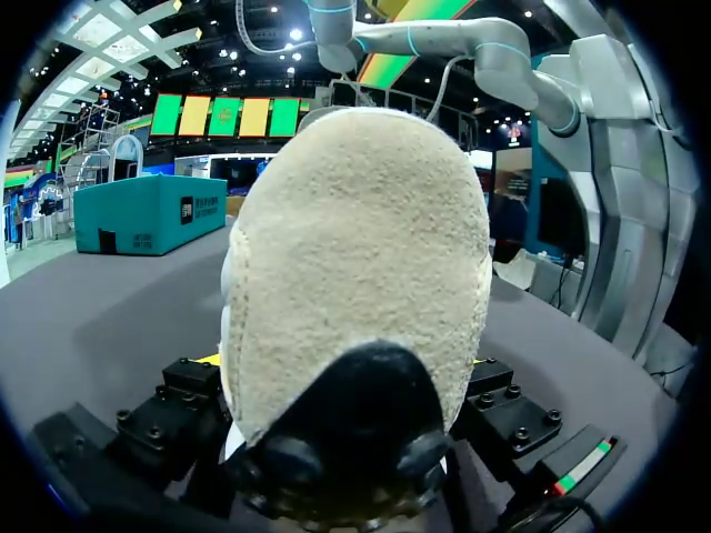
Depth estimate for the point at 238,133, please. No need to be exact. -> Somewhere near 382 centimeters.
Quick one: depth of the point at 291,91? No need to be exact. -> Around 377 centimeters.
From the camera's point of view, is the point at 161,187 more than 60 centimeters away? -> no
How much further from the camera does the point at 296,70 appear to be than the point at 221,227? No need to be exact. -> 299 centimeters more distance.
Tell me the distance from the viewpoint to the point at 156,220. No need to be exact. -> Looks like 29 centimeters.
